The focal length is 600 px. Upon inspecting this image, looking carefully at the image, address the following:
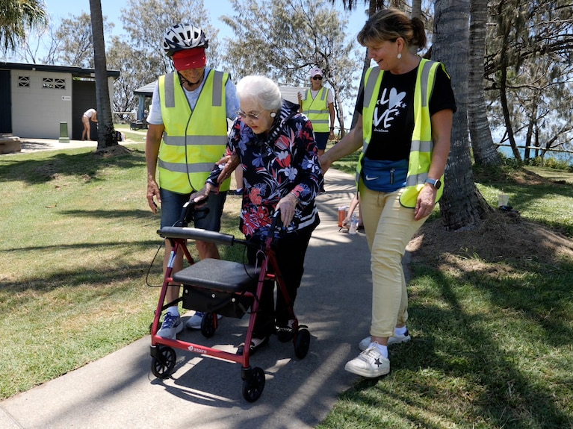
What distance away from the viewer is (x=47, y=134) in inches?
1018

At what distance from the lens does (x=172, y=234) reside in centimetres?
329

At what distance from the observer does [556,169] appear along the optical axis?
1733cm

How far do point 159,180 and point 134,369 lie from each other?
1262 mm

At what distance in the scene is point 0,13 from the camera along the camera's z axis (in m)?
18.8

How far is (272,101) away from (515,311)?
2.43m

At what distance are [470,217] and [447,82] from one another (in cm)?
293

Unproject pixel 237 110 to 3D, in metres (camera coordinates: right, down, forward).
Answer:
(-0.32, -0.69, 3.96)

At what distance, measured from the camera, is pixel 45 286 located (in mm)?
5672

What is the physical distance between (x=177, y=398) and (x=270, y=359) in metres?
0.68

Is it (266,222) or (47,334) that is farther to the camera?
(47,334)

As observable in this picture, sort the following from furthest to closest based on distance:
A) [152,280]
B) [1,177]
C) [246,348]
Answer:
[1,177] → [152,280] → [246,348]

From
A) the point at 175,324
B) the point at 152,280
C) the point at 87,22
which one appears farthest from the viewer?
the point at 87,22

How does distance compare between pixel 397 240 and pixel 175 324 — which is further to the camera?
pixel 175 324

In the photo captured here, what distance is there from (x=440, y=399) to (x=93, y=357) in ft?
7.01

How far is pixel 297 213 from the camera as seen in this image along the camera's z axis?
3.54m

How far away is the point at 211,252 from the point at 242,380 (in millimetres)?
1203

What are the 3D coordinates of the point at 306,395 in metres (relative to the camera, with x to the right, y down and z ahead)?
(0.11, 0.99, 3.27)

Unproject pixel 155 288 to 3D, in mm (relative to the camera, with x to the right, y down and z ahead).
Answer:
(-1146, 645, 5225)

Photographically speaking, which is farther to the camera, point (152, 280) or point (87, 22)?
point (87, 22)

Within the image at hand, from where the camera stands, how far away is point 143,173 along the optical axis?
13.6 metres

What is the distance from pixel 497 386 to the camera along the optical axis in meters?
3.26

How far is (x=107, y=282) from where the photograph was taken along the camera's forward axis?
561 cm
